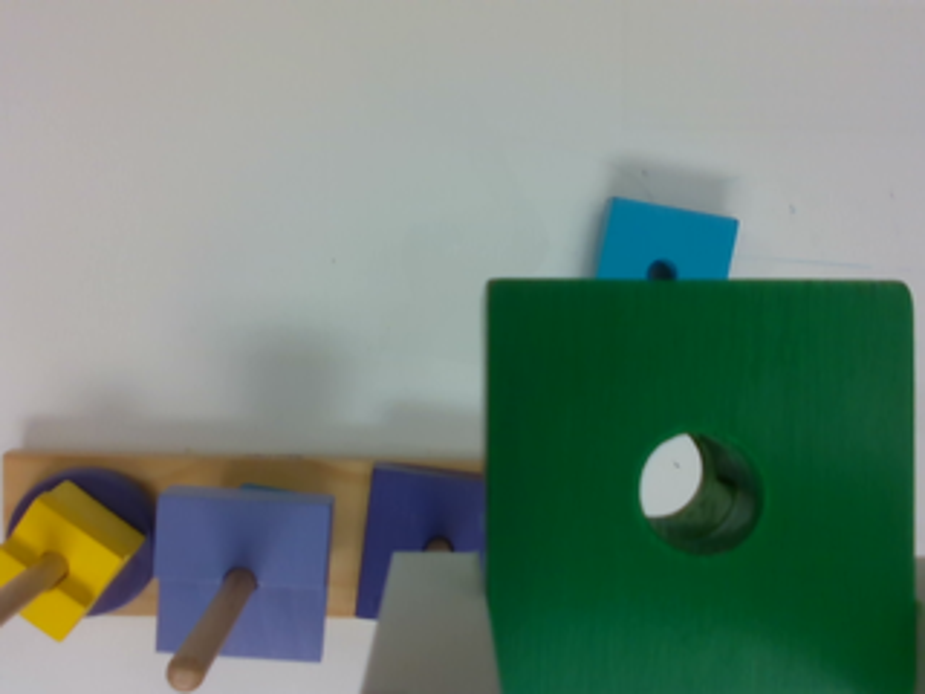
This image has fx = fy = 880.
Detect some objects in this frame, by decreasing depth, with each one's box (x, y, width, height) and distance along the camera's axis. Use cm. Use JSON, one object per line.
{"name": "wooden peg board", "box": [3, 451, 373, 165], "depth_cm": 47.3}
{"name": "blue square block", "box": [598, 197, 139, 83], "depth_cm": 46.4}
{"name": "blue square block", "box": [356, 463, 130, 156], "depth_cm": 46.0}
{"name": "purple round block", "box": [9, 468, 147, 148], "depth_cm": 45.0}
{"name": "yellow block", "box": [0, 483, 145, 159], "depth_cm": 42.2}
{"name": "blue square block", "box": [156, 486, 176, 176], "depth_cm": 40.2}

